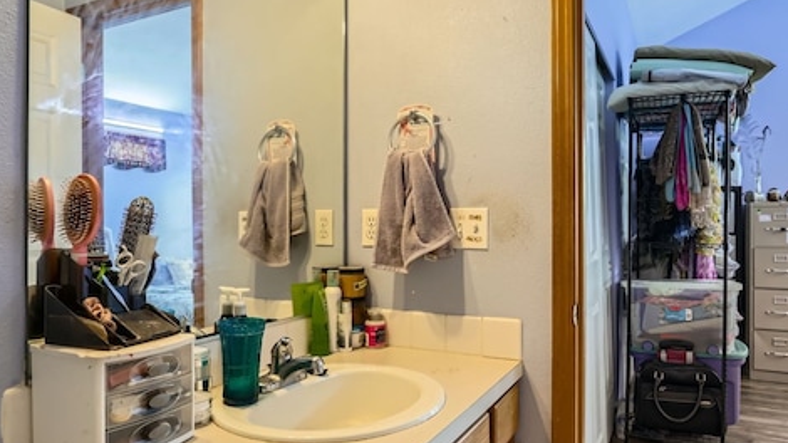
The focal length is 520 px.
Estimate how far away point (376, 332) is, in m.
1.464
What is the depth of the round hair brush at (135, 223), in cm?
100.5
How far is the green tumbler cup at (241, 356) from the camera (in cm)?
100.9
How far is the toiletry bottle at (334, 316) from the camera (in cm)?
142.4
